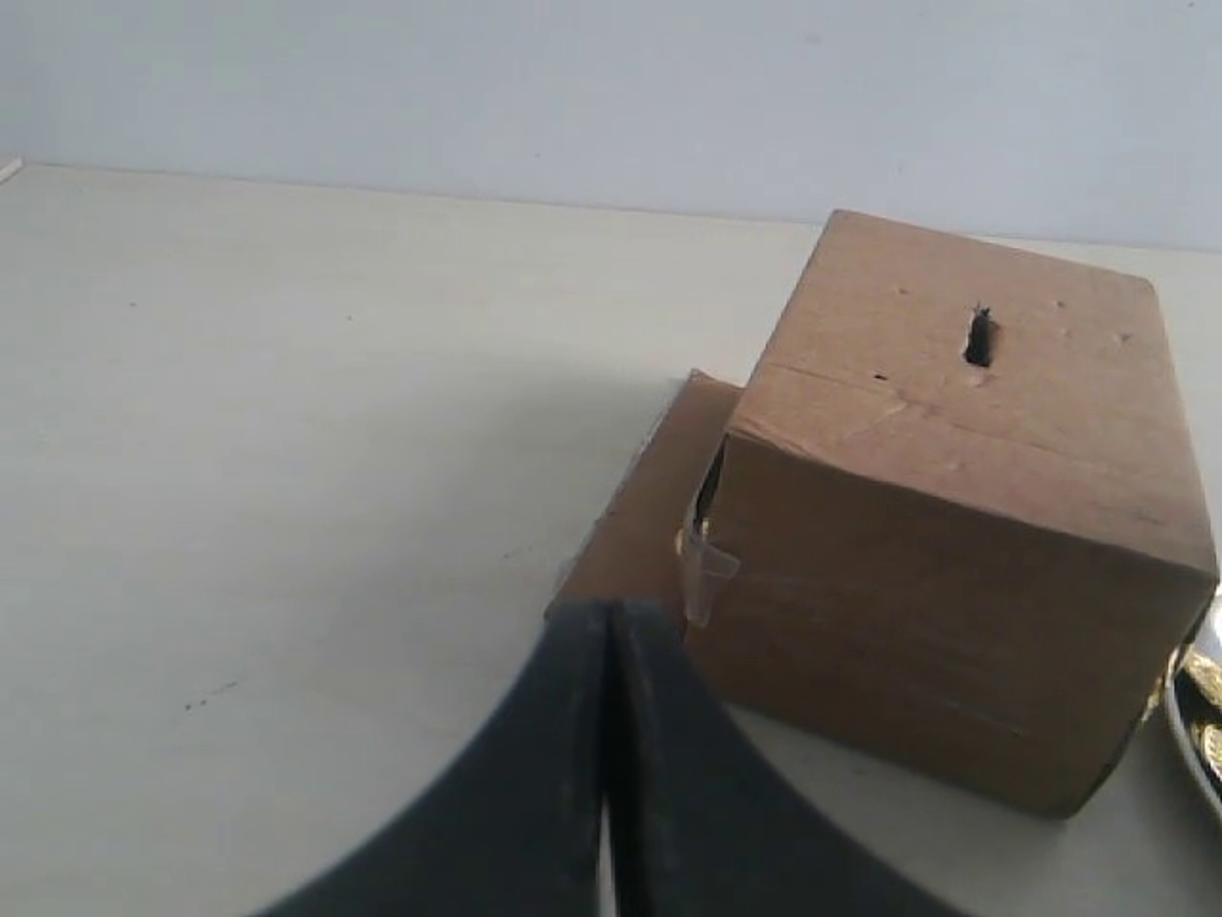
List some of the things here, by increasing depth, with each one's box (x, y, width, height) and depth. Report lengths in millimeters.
1. brown cardboard box: [685, 212, 533, 604]; 259 mm
2. round metal bowl: [1165, 598, 57, 223]; 324 mm
3. small black object: [962, 304, 33, 65]; 329 mm

